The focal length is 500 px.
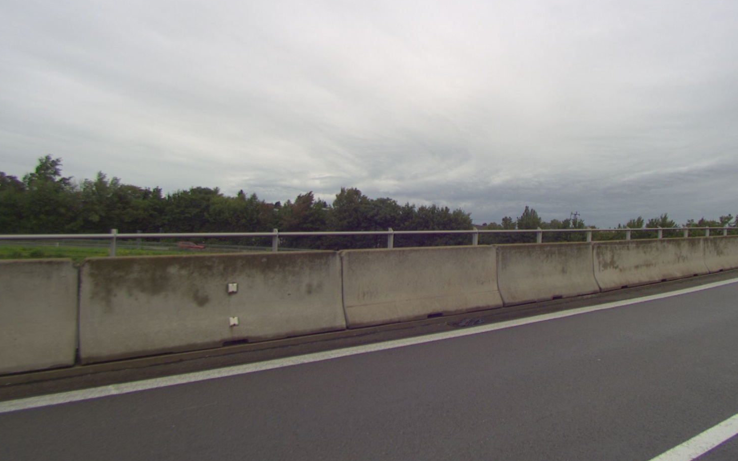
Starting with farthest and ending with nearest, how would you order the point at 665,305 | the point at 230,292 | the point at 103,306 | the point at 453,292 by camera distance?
the point at 665,305, the point at 453,292, the point at 230,292, the point at 103,306

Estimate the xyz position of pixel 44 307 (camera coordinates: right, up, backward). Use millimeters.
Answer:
(-3164, -717, -5165)

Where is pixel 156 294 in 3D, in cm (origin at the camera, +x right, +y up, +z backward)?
(-231, -67, -567)

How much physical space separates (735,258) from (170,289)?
16.5m

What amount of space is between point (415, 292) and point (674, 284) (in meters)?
8.14

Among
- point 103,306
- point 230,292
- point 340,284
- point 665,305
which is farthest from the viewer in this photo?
point 665,305

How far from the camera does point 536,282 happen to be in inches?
351

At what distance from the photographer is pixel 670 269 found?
12011 millimetres

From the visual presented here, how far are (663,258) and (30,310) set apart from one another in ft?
41.4

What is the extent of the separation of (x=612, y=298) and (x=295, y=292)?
656cm

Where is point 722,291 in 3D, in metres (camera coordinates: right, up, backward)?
(7.63, -1.27, -10.28)

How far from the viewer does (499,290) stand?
8363mm

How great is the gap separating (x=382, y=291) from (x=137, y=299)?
310 cm

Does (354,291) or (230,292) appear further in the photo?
(354,291)

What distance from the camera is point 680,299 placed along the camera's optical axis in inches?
367

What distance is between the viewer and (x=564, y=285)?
9.31 m

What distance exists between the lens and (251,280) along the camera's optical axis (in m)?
6.20

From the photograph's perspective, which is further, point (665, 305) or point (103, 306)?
point (665, 305)

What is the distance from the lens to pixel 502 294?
8.32 m

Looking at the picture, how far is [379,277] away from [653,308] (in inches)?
193

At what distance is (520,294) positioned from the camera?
8.57m

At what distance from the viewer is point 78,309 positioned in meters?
5.28

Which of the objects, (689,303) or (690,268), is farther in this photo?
(690,268)
